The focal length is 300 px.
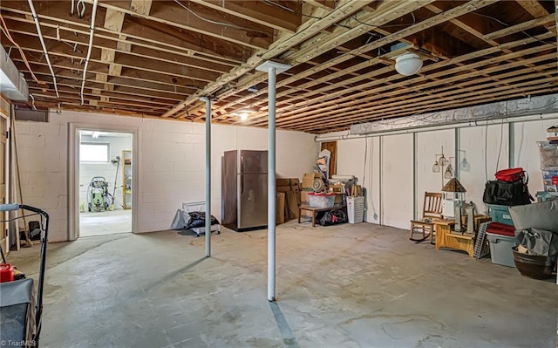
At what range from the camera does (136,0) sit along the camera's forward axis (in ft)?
6.88

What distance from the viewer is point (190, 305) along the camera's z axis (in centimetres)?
299

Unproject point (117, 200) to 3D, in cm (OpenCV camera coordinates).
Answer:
(-549, 89, 1034)

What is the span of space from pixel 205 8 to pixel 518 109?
15.9ft

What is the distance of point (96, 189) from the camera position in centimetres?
980

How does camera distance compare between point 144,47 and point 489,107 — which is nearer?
point 144,47

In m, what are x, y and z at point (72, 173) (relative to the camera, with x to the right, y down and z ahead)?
(-3.85, -0.02, 5.69)

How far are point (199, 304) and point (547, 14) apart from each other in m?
3.78

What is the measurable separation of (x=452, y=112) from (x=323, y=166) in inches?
148

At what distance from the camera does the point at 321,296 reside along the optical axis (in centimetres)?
325

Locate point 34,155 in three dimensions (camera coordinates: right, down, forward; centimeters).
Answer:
(-433, -32, 539)

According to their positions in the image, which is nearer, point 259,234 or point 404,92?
point 404,92

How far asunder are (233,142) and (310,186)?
2.31 metres

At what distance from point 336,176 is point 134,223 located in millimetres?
5051

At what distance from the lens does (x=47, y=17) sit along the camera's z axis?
7.45 feet

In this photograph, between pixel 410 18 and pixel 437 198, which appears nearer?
pixel 410 18

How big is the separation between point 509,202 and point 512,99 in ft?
5.36

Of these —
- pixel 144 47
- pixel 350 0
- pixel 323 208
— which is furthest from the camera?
pixel 323 208

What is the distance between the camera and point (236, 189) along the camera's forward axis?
6.53 metres

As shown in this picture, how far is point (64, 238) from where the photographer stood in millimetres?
5621

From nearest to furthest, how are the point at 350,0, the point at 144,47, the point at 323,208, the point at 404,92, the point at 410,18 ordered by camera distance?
1. the point at 350,0
2. the point at 410,18
3. the point at 144,47
4. the point at 404,92
5. the point at 323,208

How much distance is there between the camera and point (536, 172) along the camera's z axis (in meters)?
4.95

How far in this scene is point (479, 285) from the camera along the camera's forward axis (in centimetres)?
356
